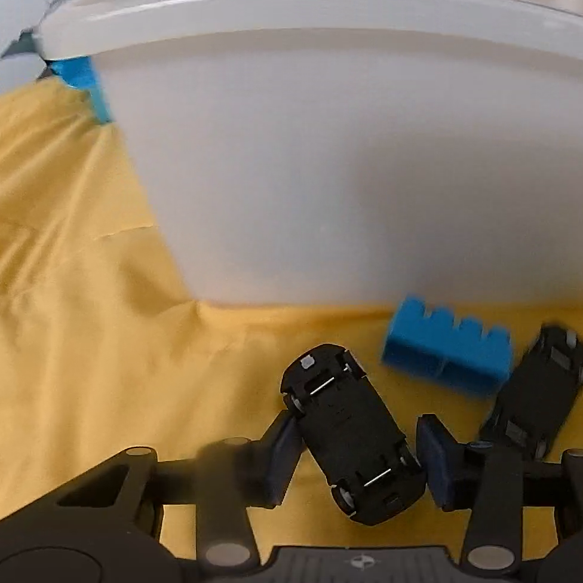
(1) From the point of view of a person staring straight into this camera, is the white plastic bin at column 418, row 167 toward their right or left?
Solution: Left.
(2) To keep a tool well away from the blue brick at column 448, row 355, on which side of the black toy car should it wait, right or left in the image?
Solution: Left.
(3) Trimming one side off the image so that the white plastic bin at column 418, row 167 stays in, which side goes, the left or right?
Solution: Left.
